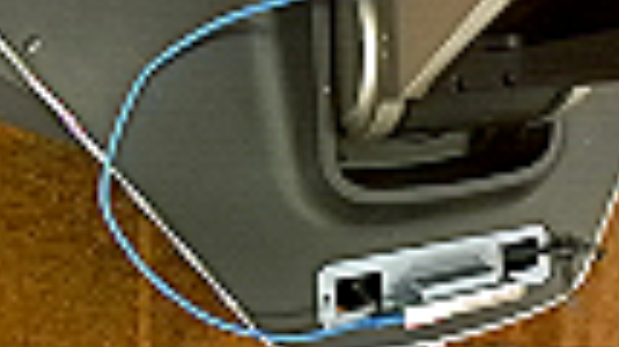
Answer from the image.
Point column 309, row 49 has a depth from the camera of 0.351 m.
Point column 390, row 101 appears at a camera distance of 0.310 m.
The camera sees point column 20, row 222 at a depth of 0.651 m.
